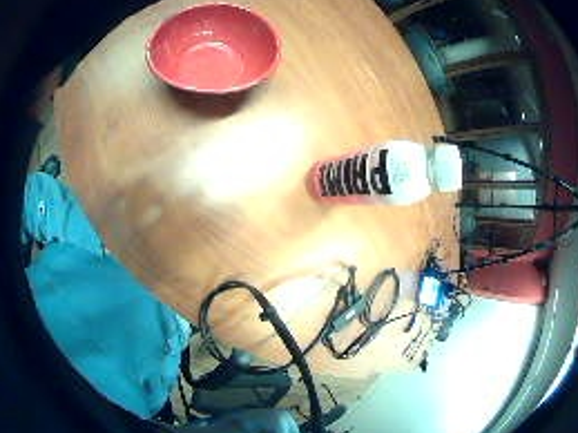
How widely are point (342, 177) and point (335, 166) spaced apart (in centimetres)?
2.2

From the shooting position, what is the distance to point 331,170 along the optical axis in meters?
0.212

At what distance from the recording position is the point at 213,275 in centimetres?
20.2

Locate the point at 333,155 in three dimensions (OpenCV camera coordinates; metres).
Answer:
(0.075, -0.105, 0.269)

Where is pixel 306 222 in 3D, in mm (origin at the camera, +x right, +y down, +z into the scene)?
(27, 9, 256)

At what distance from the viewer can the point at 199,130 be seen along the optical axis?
0.600 feet

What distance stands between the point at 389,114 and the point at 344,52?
0.193 m

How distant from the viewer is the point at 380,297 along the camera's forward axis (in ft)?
1.196

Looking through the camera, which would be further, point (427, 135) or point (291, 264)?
point (427, 135)

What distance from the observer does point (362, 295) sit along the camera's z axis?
30.9 centimetres

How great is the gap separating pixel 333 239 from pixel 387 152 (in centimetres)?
17.6

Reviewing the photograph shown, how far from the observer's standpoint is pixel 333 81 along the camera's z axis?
10.07 inches

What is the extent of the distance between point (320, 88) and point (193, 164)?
0.800ft

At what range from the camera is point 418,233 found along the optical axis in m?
0.427

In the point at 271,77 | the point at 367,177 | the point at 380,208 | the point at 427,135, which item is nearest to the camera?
the point at 367,177

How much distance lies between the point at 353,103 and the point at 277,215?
27.4cm

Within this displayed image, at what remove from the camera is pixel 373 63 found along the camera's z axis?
309 mm

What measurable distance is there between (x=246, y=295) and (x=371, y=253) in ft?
0.849

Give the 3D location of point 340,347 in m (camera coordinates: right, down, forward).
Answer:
(0.108, 0.304, 0.318)

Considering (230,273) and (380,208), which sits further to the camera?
(380,208)

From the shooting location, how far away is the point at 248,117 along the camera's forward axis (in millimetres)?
206

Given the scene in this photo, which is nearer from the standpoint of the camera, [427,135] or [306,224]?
[306,224]

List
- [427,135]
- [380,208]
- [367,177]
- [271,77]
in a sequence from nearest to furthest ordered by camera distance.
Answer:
[367,177] → [271,77] → [380,208] → [427,135]
